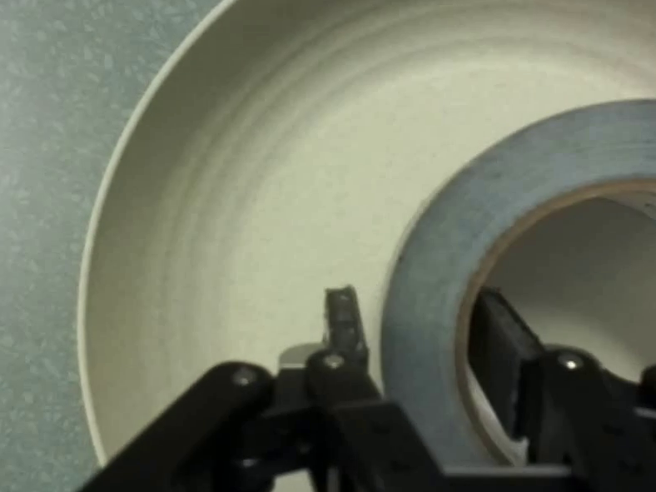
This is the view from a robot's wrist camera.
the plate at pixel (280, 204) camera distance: 0.202 m
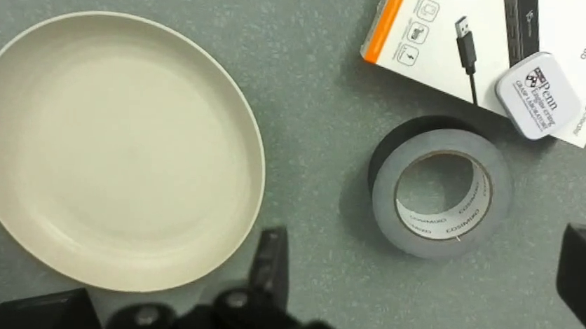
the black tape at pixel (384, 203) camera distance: 0.419 m
